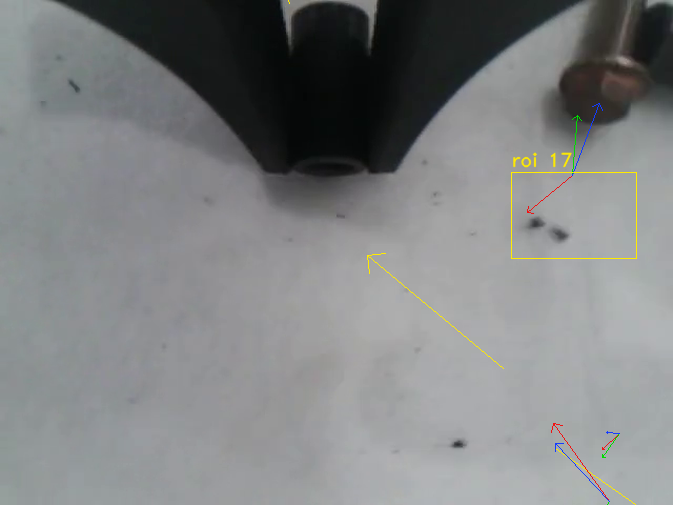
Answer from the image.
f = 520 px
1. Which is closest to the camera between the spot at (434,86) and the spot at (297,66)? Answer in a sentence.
The spot at (434,86) is in front.
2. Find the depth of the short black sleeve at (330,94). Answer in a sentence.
It's about 104 mm away.
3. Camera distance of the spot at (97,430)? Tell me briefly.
Approximately 112 mm.
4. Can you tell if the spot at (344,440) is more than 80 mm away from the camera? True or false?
true
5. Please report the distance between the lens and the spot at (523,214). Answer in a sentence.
It's 129 mm away.
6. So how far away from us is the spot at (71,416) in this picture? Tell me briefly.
Depth: 111 mm.
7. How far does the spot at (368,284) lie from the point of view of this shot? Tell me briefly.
About 123 mm from the camera.
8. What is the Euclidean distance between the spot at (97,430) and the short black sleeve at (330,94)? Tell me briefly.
Just about 86 mm.
